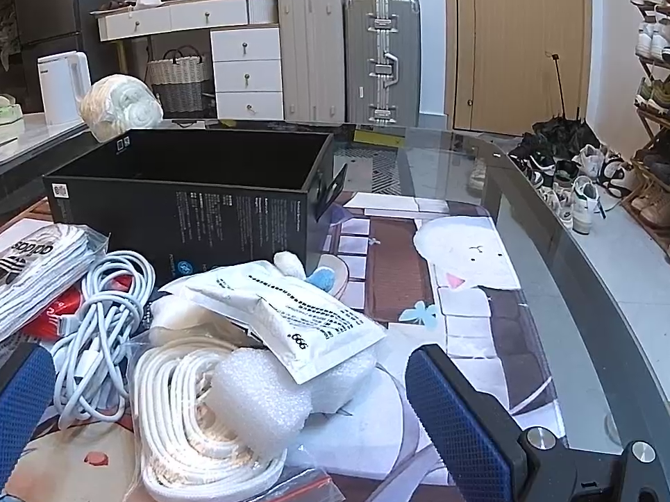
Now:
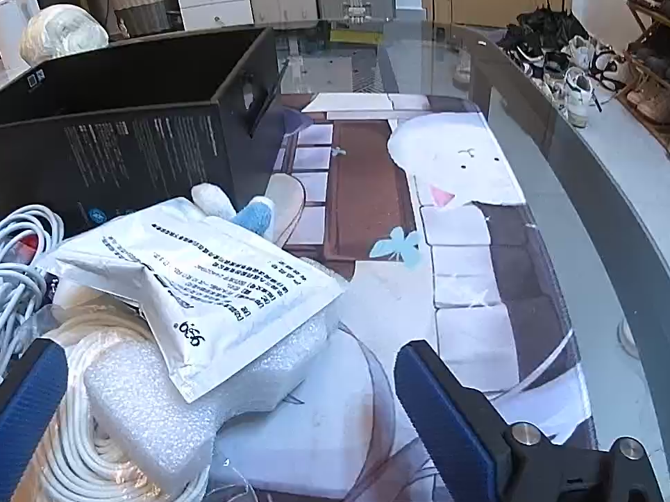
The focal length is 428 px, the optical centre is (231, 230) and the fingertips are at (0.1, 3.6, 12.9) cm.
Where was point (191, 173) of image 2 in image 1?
[275, 242]
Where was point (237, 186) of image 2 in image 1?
[308, 257]
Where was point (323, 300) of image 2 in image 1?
[374, 338]
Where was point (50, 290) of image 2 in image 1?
[144, 320]
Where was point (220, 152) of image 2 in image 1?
[302, 229]
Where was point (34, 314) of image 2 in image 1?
[133, 337]
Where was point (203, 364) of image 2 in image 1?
[306, 361]
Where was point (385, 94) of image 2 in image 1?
[411, 197]
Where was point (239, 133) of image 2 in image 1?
[311, 217]
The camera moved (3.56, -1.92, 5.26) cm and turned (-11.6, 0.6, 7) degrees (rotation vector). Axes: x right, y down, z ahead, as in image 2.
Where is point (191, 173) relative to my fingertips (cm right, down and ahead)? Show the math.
Same point in image 1: (275, 242)
Lens distortion: small
Without the rotation = (275, 242) rotated by (11.6, -0.6, -7) degrees = (267, 150)
Parallax in x = 267 − 191 = 76 px
Pixels from centre = 267 − 231 = 36 px
Depth = (focal length × move right − pixels from centre × move ahead) / parallax = (428 × 3.56 − 36 × 5.26) / 76 = (1523.68 − 189.36) / 76 = 1334.32 / 76 = 17.6 cm
Right of the camera = (x − centre x) × depth / focal length = (191 − 231) × 17.6 / 428 = -1.6 cm
Down from the camera = (y − centre y) × depth / focal length = (173 − 230) × 17.6 / 428 = -2.3 cm
From the fingertips = (right, down, depth) − fingertips = (-1.6, -2.3, 17.6) − (0.1, 3.6, 12.9) = (-1.7, -5.9, 4.7) cm
Would closing now pinch that exact spot? no
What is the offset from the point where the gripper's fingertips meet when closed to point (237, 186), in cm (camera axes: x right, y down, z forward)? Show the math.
Same point in image 1: (308, 257)
Lens distortion: small
Without the rotation = (308, 257) rotated by (11.6, -0.6, -7) degrees = (302, 161)
Parallax in x = 302 − 237 = 65 px
Pixels from centre = 302 − 231 = 71 px
Depth = (focal length × move right − pixels from centre × move ahead) / parallax = (428 × 3.56 − 71 × 5.26) / 65 = (1523.68 − 373.46) / 65 = 1150.22 / 65 = 17.7 cm
Right of the camera = (x − centre x) × depth / focal length = (237 − 231) × 17.7 / 428 = 0.2 cm
Down from the camera = (y − centre y) × depth / focal length = (186 − 230) × 17.7 / 428 = -1.8 cm
From the fingertips = (right, down, depth) − fingertips = (0.2, -1.8, 17.7) − (0.1, 3.6, 12.9) = (0.1, -5.4, 4.8) cm
Would closing now pinch that exact spot? no
